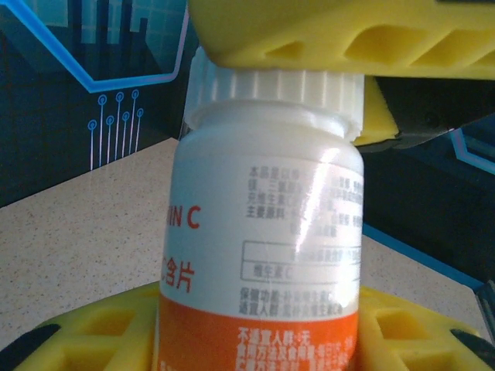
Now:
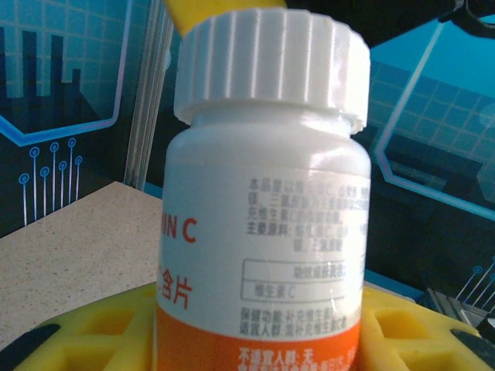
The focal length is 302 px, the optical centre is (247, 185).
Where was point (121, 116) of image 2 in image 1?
[181, 71]
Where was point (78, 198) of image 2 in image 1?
[137, 149]
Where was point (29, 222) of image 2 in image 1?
[94, 168]
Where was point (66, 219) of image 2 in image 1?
[126, 168]
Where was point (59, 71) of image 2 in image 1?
[129, 19]
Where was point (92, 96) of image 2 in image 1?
[156, 48]
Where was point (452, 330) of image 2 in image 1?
on the gripper
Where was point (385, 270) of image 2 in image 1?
[441, 255]
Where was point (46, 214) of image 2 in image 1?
[109, 162]
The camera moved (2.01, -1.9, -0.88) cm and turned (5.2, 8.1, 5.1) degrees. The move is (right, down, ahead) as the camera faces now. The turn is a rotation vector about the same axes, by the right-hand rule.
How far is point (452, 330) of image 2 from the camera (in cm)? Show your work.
Same point in image 1: it moves with the camera, so can't triangulate
Depth by eye ≈ 6.2 cm
